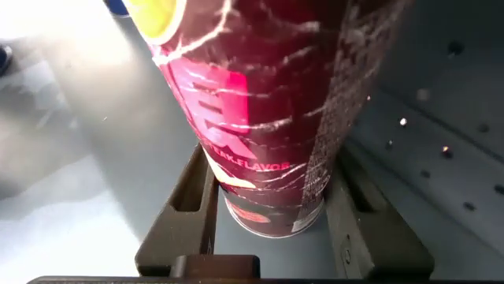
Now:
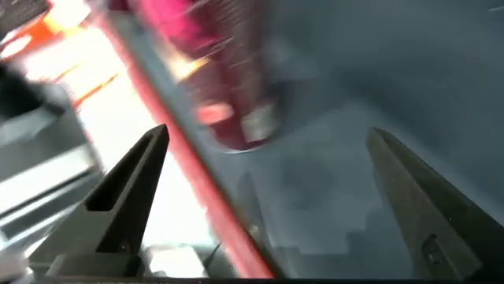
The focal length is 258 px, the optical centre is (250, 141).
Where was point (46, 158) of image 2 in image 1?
out of view
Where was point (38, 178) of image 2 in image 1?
out of view
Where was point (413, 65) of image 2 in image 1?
out of view
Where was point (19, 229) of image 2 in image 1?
out of view
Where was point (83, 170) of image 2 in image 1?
out of view
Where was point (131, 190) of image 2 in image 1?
on the gripper
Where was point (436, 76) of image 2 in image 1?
out of view
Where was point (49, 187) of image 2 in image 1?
out of view
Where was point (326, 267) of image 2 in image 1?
out of view
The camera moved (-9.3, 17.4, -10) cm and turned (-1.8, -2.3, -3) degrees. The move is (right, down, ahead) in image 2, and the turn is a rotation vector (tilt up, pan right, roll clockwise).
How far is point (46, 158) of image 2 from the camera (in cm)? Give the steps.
Same point in image 1: out of view, so can't triangulate
Depth by eye ≈ 40.1 cm
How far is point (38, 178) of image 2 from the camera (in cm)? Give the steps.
Same point in image 1: out of view, so can't triangulate
Depth by eye ≈ 37.7 cm
